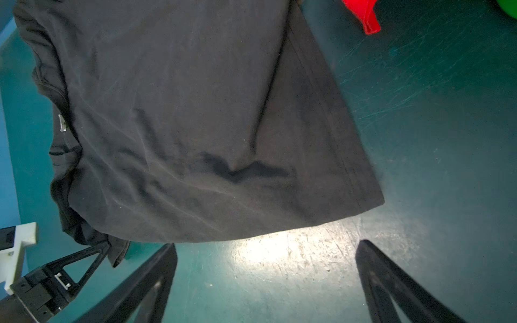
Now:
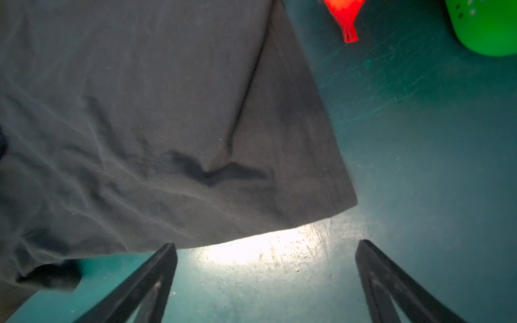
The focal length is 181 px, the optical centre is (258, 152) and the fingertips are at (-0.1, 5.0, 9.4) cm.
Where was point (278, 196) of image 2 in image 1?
[300, 193]
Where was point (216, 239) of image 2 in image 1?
[243, 234]
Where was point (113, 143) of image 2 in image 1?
[156, 146]
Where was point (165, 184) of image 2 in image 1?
[197, 182]
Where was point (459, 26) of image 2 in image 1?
out of view
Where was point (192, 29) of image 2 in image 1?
[218, 42]
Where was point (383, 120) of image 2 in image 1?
[414, 111]
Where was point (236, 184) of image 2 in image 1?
[259, 181]
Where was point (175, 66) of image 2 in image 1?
[204, 76]
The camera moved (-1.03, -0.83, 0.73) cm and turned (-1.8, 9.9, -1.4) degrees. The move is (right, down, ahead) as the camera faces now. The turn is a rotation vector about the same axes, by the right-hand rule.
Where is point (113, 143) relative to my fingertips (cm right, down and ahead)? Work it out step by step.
Match in image 1: (156, 146)
Lens distortion: small
Corrected for the turn = (156, 146) rotated by (1.8, -9.9, 1.4) degrees = (110, 136)
Shift in y = 136 - 143 = -7 px, too small to triangulate
Depth ≈ 23.9 cm
Right of the camera = (x - centre x) * depth / focal length = (113 - 258) * 23.9 / 181 = -19.1 cm
Down from the camera = (y - centre y) * depth / focal length = (143 - 152) * 23.9 / 181 = -1.2 cm
Offset = (right, down, depth) - fingertips = (-19.1, -1.2, 23.9) - (-0.1, 5.0, 9.4) = (-19.0, -6.2, 14.5) cm
Between the fingers? no
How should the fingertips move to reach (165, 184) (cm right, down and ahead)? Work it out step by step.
Match in image 1: (197, 182)
Lens distortion: small
Corrected for the turn = (197, 182) rotated by (1.8, -9.9, 1.4) degrees = (159, 176)
Shift in y = 176 - 184 = -8 px, too small to triangulate
Depth ≈ 22.2 cm
Right of the camera ≈ -11.4 cm
Down from the camera ≈ 3.7 cm
Offset = (right, down, depth) - fingertips = (-11.4, 3.7, 22.2) - (-0.1, 5.0, 9.4) = (-11.3, -1.3, 12.8) cm
Between the fingers? no
